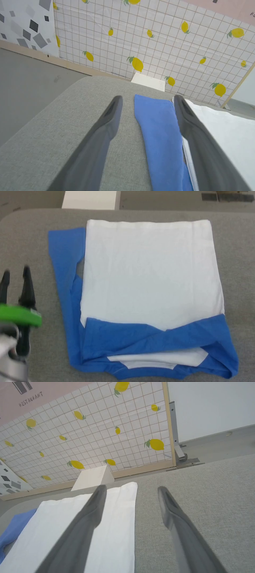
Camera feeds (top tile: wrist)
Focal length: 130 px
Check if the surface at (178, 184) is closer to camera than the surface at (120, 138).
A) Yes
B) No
A
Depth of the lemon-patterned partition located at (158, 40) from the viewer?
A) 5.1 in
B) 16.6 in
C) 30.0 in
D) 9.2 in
C
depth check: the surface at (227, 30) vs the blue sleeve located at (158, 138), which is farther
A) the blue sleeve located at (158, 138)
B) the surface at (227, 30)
B
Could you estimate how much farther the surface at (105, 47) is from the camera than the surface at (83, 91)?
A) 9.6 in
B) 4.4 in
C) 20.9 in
C
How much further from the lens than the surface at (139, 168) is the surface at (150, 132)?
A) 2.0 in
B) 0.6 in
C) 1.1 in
A
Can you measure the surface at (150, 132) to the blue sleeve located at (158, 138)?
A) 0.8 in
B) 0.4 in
A
